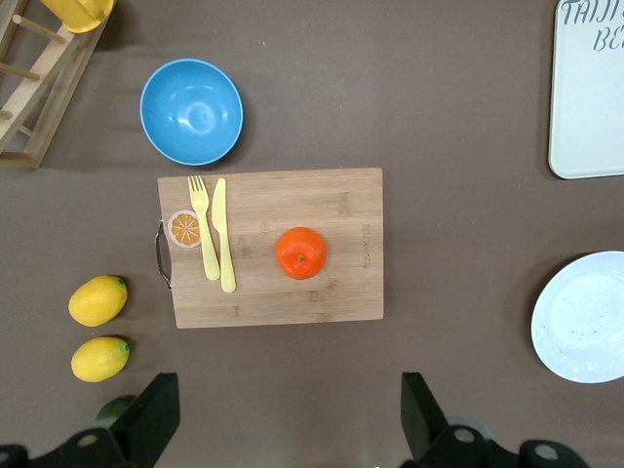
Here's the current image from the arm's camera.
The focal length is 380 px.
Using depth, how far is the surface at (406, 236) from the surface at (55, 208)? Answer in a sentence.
Going straight from the surface at (406, 236) to the surface at (55, 208) covers 21.1 inches.

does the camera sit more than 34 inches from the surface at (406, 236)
No.

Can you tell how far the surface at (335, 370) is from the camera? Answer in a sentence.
The surface at (335, 370) lies at roughly 24.8 inches from the camera.

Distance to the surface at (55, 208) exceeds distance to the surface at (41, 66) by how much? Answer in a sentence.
From the camera, the surface at (55, 208) is more distant than the surface at (41, 66) by 3.7 inches.

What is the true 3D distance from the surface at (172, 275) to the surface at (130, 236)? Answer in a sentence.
The surface at (172, 275) and the surface at (130, 236) sit about 3.4 inches from each other.

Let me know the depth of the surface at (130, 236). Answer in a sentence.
The z-distance from the camera to the surface at (130, 236) is 22.7 inches.

